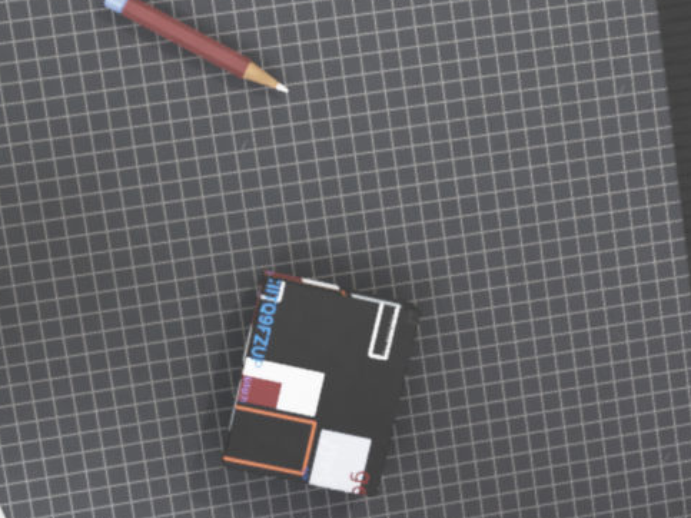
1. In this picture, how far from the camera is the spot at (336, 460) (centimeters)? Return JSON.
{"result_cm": 52.4}
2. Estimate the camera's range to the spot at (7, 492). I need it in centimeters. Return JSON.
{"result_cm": 54.1}
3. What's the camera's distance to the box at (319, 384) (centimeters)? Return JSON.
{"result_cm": 51.9}
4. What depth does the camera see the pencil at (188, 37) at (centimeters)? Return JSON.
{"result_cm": 51.4}
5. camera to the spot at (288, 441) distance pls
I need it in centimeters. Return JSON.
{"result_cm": 52.1}
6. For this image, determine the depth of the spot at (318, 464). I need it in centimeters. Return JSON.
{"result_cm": 52.4}
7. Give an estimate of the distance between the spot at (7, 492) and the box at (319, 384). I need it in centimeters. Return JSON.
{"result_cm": 15.5}
